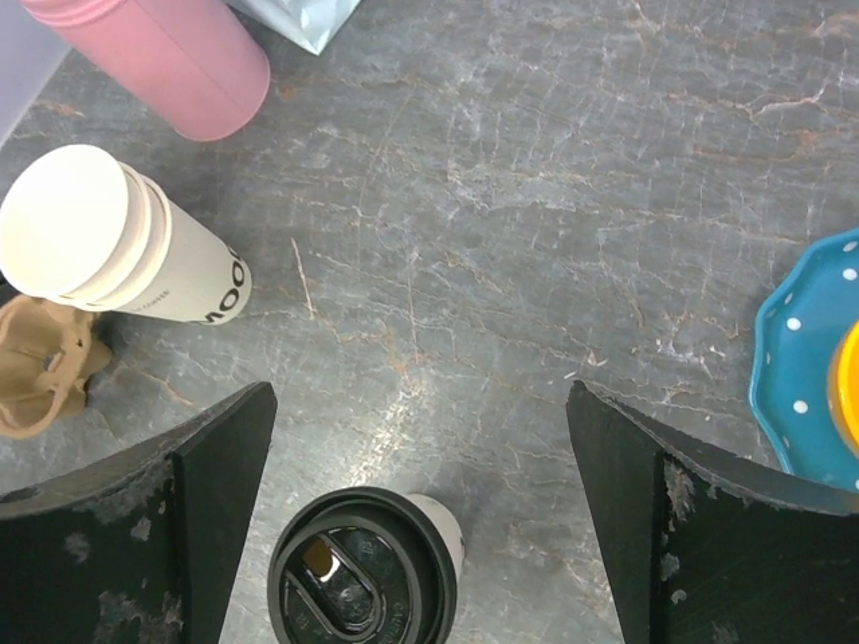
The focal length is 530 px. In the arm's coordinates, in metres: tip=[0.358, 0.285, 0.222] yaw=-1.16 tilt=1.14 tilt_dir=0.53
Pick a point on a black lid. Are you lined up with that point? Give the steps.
Black lid: at (363, 570)
Spot straight below the gripper: (498, 435)
Offset right in the image ≈ -0.047 m
Offset up in the image ≈ -0.062 m
Image right, in the arm's axes = (cos(yaw), sin(yaw)) = (cos(-1.16), sin(-1.16)) = (0.399, -0.917)
Image up, in the arm's axes = (-sin(yaw), cos(yaw)) = (0.917, 0.399)
Move = offset right × image right + offset up × image up = -0.047 × (0.399, -0.917) + (-0.062) × (0.917, 0.399) = (-0.076, 0.018) m
Target = tip + move = (0.358, 0.285) + (-0.076, 0.018) = (0.282, 0.303) m
Length of the move = √((-0.076)² + 0.018²) = 0.078 m
Lined up (within 0.02 m)? 0.078 ≥ 0.02, so no
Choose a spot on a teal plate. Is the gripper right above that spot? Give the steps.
Teal plate: at (807, 315)
Spot straight below the gripper: (498, 435)
Offset right in the image ≈ 0.186 m
Offset up in the image ≈ 0.064 m
Image right, in the arm's axes = (cos(yaw), sin(yaw)) = (cos(-1.16), sin(-1.16)) = (0.399, -0.917)
Image up, in the arm's axes = (-sin(yaw), cos(yaw)) = (0.917, 0.399)
Move = offset right × image right + offset up × image up = 0.186 × (0.399, -0.917) + 0.064 × (0.917, 0.399) = (0.133, -0.145) m
Target = tip + move = (0.358, 0.285) + (0.133, -0.145) = (0.491, 0.140) m
Length of the move = √(0.133² + (-0.145)²) = 0.197 m
Lined up (within 0.02 m)? 0.197 ≥ 0.02, so no
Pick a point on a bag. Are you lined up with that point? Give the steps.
Bag: at (309, 23)
Spot straight below the gripper: (498, 435)
Offset right in the image ≈ -0.135 m
Offset up in the image ≈ 0.325 m
Image right, in the arm's axes = (cos(yaw), sin(yaw)) = (cos(-1.16), sin(-1.16)) = (0.399, -0.917)
Image up, in the arm's axes = (-sin(yaw), cos(yaw)) = (0.917, 0.399)
Move = offset right × image right + offset up × image up = -0.135 × (0.399, -0.917) + 0.325 × (0.917, 0.399) = (0.244, 0.253) m
Target = tip + move = (0.358, 0.285) + (0.244, 0.253) = (0.602, 0.538) m
Length of the move = √(0.244² + 0.253²) = 0.351 m
Lined up (within 0.02 m)? 0.351 ≥ 0.02, so no
